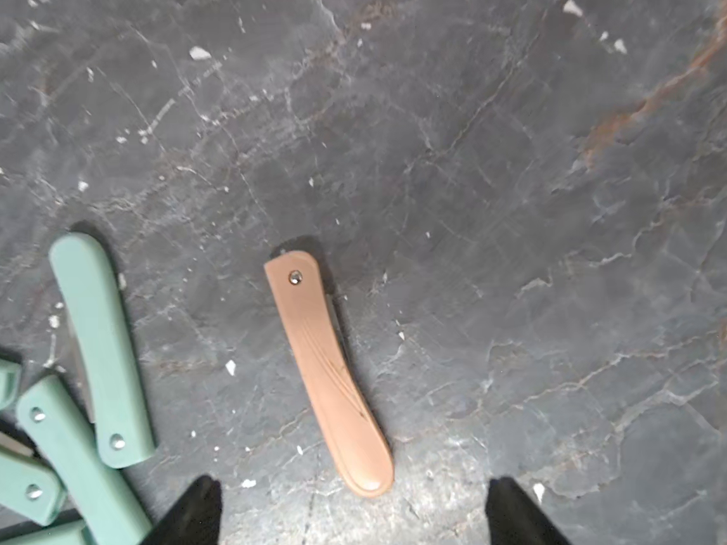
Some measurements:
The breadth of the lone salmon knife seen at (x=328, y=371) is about 2 centimeters.
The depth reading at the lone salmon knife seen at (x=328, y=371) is 17 centimeters.
